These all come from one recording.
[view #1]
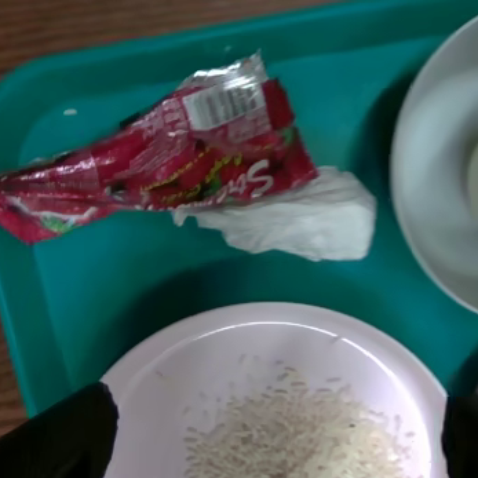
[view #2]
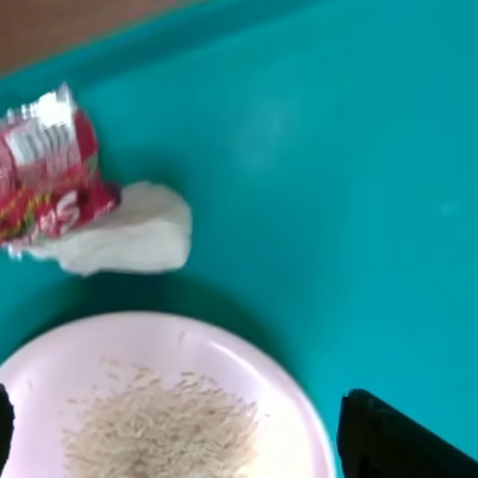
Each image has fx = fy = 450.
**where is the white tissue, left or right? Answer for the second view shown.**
left

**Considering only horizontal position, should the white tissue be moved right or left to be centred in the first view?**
left

